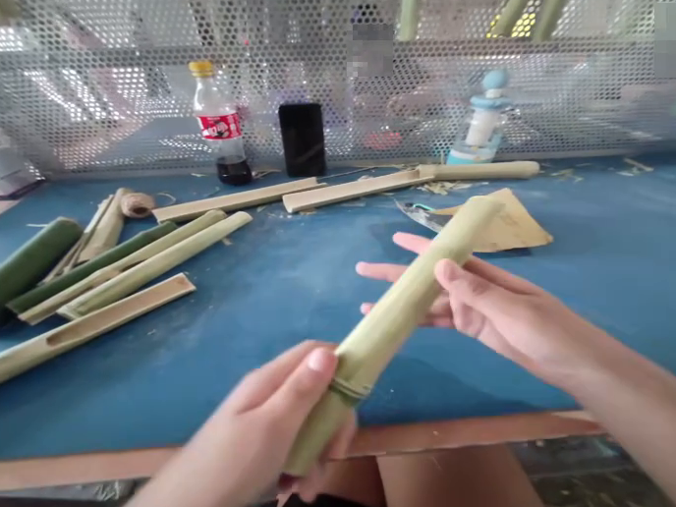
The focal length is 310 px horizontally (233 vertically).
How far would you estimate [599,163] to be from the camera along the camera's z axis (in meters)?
0.618

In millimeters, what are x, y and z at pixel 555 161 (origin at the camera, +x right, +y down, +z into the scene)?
(436, -246, 626)

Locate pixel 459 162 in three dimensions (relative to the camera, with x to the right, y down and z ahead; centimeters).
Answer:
(22.8, -23.1, 58.5)

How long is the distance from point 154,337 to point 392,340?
0.231 metres

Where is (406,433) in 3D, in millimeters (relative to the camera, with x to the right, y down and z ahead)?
(47, 166, 230)

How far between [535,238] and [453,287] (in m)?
0.267

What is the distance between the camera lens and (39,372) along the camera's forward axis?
10.46 inches

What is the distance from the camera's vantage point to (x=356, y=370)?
7.23 inches

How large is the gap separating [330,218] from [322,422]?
13.60 inches

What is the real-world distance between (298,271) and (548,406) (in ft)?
0.874

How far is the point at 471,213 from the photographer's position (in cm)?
20.6

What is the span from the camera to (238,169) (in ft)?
1.766

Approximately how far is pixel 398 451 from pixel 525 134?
2.790ft

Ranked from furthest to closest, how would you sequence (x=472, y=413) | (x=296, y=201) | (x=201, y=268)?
(x=296, y=201) > (x=201, y=268) > (x=472, y=413)

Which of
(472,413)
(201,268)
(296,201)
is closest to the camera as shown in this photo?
(472,413)

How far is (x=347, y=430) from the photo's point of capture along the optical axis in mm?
186

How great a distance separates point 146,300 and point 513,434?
0.345 m

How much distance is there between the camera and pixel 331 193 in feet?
1.641

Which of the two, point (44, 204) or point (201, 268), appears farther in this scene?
point (44, 204)

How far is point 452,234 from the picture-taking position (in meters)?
0.203

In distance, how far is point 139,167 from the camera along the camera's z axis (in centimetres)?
61.2
